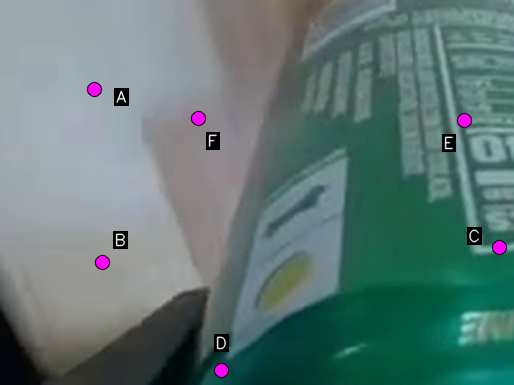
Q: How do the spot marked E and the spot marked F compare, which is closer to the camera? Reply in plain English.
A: The spot marked E is nearer.
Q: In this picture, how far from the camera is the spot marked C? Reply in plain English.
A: The spot marked C sits about 6.5 cm away.
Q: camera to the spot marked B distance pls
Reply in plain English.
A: The camera is 20.2 cm from the spot marked B.
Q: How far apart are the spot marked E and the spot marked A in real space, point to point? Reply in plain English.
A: Somewhere around 10.9 cm.
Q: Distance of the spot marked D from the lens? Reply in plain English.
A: Roughly 7.3 cm from the viewpoint.
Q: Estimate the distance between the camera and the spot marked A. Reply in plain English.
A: About 18.0 cm from the camera.
